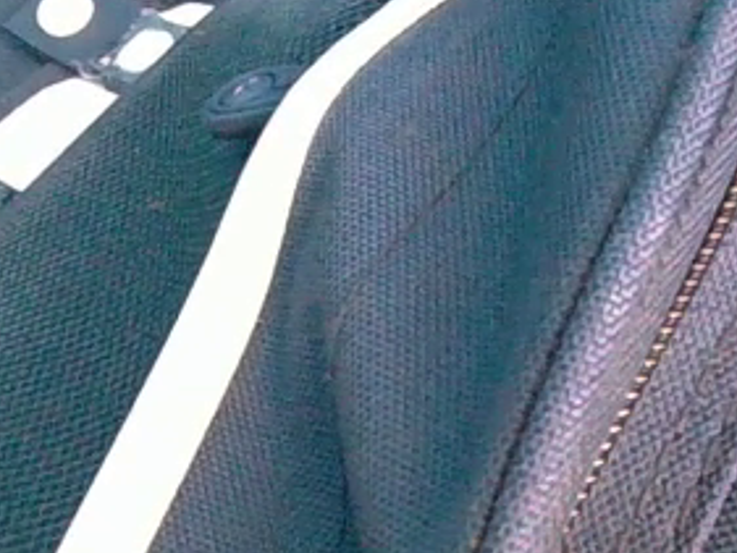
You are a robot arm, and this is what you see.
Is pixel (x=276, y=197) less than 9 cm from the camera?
No

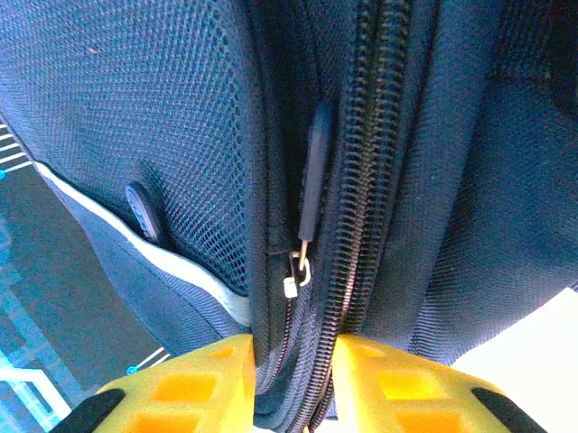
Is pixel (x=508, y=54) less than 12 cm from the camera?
Yes

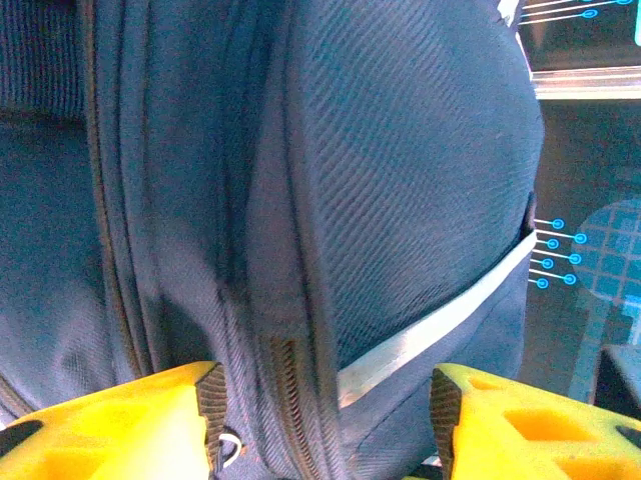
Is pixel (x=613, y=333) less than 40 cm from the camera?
No

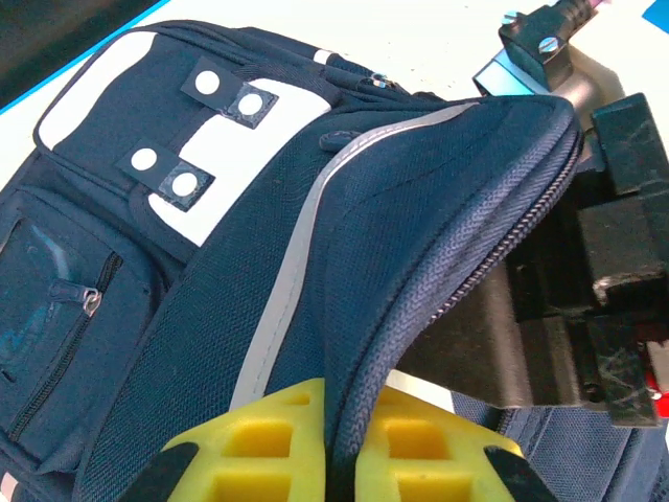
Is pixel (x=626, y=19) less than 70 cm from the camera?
Yes

